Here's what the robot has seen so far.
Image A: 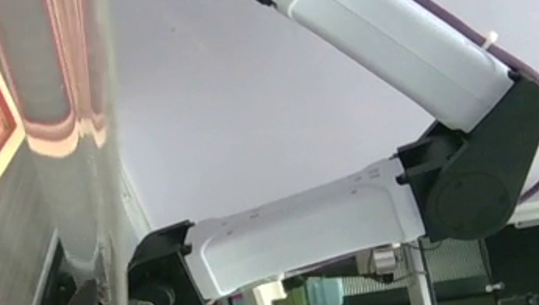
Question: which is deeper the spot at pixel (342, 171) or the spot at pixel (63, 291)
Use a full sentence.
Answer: Comparing how far the spot at pixel (342, 171) and the spot at pixel (63, 291) are from the camera, the farther is the spot at pixel (342, 171).

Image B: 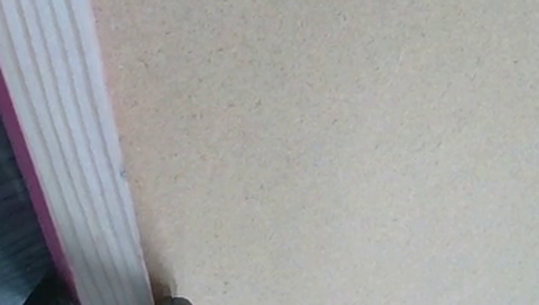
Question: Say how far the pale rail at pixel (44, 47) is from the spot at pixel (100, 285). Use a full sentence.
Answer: The distance from the pale rail at pixel (44, 47) to the spot at pixel (100, 285) is 0.053m.

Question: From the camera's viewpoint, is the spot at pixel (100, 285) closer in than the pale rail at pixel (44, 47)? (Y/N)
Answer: N.

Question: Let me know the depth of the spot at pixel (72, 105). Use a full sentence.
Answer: The distance from the camera to the spot at pixel (72, 105) is 0.111m.

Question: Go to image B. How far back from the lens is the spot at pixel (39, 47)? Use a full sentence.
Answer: From where the picture was taken, the spot at pixel (39, 47) is about 0.103m away.

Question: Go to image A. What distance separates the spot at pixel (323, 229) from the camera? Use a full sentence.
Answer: The spot at pixel (323, 229) sits 0.579m from the camera.

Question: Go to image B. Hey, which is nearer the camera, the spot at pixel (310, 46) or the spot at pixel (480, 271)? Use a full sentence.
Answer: Checking the spot at pixel (310, 46) against the spot at pixel (480, 271), the one with less depth is the spot at pixel (310, 46).

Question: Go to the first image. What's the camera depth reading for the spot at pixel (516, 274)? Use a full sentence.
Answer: Measured from the camera, the spot at pixel (516, 274) is 1.082m away.

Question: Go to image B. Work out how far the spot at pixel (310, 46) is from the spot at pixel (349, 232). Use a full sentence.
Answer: The direct distance between the spot at pixel (310, 46) and the spot at pixel (349, 232) works out to 0.059m.

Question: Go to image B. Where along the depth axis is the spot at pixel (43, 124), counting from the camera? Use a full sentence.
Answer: The spot at pixel (43, 124) has a depth from the camera of 0.110m.

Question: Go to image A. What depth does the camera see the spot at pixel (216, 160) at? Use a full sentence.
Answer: The spot at pixel (216, 160) is at a depth of 0.931m.

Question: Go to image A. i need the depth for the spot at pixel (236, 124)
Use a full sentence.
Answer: From where the picture was taken, the spot at pixel (236, 124) is about 0.901m away.

